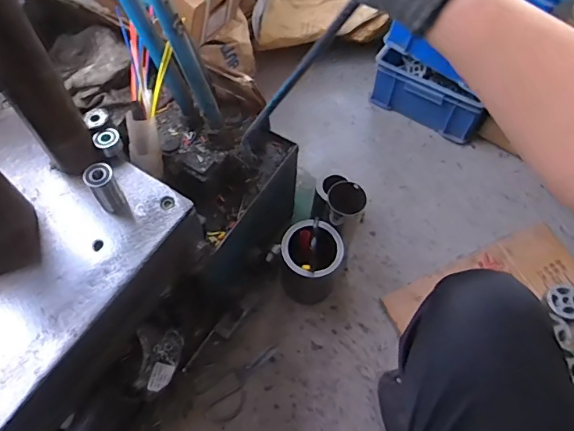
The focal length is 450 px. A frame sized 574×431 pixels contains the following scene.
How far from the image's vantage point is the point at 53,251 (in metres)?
0.575

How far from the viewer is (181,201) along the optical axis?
2.008ft

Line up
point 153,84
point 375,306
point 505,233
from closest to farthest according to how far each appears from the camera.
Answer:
point 153,84 < point 375,306 < point 505,233

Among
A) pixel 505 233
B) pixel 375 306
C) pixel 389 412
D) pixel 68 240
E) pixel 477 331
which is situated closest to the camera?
pixel 477 331

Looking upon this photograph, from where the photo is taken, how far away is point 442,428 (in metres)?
0.482

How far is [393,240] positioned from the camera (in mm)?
1087

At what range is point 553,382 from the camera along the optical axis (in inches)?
19.82

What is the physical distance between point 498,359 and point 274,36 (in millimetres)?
1060

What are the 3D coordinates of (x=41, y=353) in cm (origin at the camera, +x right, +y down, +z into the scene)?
(-28.3, 15.8, 51.3)

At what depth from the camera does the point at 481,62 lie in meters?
0.337

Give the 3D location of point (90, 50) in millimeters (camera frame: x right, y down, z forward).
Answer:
(-389, -326, 886)

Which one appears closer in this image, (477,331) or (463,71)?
(463,71)

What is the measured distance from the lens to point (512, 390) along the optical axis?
47.8cm

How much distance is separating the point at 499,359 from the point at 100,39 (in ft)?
2.755

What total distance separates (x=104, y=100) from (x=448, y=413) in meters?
0.701

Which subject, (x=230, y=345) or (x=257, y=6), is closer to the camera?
(x=230, y=345)

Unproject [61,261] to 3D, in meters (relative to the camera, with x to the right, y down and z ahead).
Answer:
(-0.287, 0.059, 0.569)

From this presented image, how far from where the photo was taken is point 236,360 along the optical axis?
0.940 meters

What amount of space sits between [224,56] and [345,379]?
0.808m

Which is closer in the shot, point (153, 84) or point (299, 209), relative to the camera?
point (153, 84)

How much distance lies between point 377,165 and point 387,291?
358 millimetres

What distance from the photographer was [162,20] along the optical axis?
569 millimetres

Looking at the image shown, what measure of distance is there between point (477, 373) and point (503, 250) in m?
0.688
